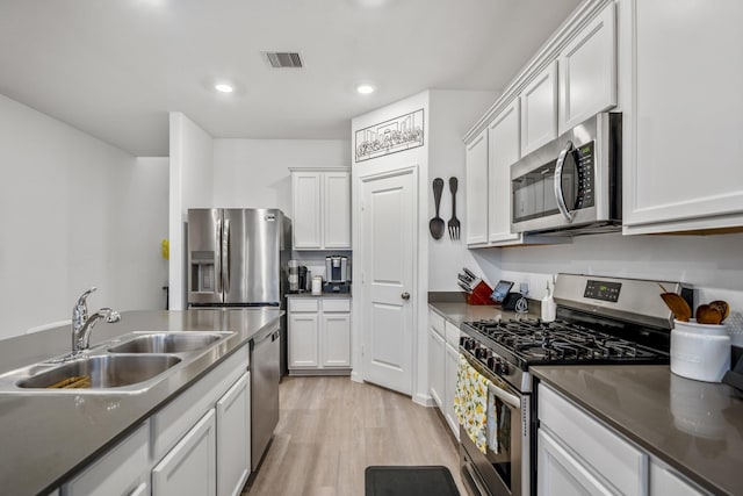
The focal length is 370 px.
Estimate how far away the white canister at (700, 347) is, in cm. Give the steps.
Endpoints: (701, 323), (701, 381)
Actual span ≈ 17.9 cm
Apparent span = 381 − 323 = 58 px
Distance = focal length × actual span ÷ apparent span = 370 × 17.9 ÷ 58 = 114.2 cm
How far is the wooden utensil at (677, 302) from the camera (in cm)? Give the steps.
Endpoints: (660, 283), (684, 321)
Actual span ≈ 15.3 cm
Apparent span = √((684 − 660)² + (321 − 283)²) = 45 px
Distance = focal length × actual span ÷ apparent span = 370 × 15.3 ÷ 45 = 125.8 cm
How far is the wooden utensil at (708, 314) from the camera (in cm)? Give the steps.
Endpoints: (695, 316), (722, 316)
Actual span ≈ 8.5 cm
Apparent span = 722 − 695 = 27 px
Distance = focal length × actual span ÷ apparent span = 370 × 8.5 ÷ 27 = 116.5 cm
